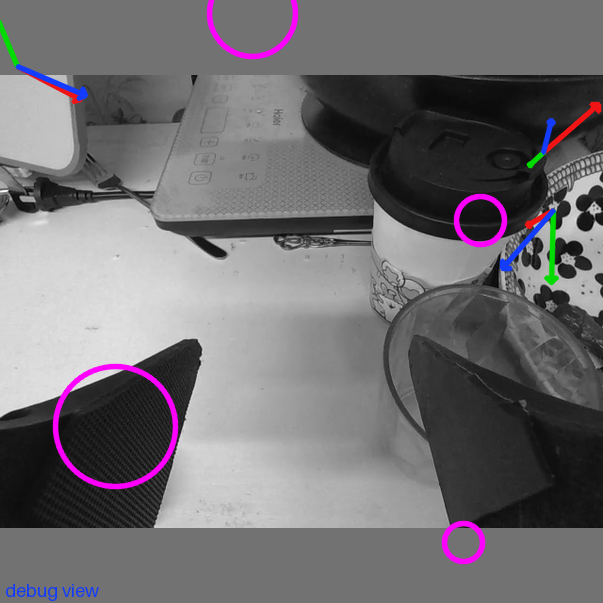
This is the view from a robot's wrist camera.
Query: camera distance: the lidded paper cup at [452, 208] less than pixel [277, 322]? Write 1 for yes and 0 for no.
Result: 1
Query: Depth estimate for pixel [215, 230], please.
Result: Roughly 282mm
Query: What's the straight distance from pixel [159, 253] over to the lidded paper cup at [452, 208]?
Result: Roughly 240mm
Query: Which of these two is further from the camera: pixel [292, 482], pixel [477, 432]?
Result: Pixel [292, 482]
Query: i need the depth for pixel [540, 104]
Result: Roughly 199mm
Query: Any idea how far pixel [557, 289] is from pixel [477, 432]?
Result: Roughly 188mm
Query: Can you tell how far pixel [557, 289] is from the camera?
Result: Roughly 232mm
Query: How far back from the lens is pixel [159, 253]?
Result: Roughly 313mm
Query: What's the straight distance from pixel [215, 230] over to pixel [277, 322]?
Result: Roughly 86mm
